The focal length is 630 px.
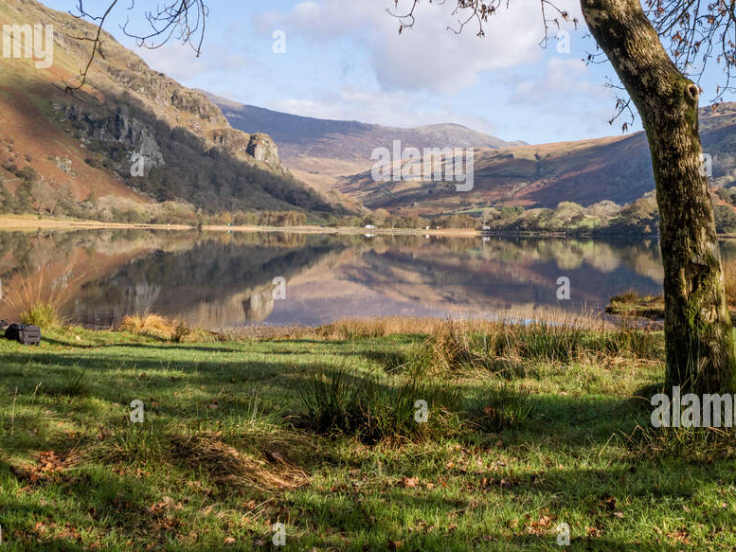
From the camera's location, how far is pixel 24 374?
24.7 feet

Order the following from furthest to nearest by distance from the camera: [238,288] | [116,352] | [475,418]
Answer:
[238,288] → [116,352] → [475,418]

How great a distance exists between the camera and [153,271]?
4201 centimetres

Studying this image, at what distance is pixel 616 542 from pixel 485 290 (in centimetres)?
3467

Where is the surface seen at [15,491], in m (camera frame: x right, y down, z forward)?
(-2.08, 1.26, 4.14)

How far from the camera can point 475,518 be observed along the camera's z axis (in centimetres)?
392

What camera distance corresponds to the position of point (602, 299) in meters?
28.8

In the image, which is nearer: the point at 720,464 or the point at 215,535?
the point at 215,535

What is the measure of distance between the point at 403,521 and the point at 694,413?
106 inches

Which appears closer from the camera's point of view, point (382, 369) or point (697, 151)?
point (697, 151)

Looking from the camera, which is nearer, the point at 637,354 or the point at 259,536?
the point at 259,536

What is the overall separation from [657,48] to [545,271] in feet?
146

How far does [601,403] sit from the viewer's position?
605 centimetres

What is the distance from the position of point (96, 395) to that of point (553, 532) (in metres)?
4.52

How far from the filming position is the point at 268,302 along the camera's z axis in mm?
30818

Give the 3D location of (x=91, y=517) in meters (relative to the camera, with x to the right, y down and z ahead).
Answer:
(-1.54, 1.34, 3.90)

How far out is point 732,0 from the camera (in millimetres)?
7262

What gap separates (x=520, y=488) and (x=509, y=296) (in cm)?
3009

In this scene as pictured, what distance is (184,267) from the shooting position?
45911 mm

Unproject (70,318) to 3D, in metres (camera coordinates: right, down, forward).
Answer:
(-9.05, 1.22, 20.60)

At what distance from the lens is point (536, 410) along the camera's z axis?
19.7 feet

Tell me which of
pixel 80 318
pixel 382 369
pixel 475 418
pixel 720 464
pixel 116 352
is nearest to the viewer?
pixel 720 464

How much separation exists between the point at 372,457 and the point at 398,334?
9675 millimetres
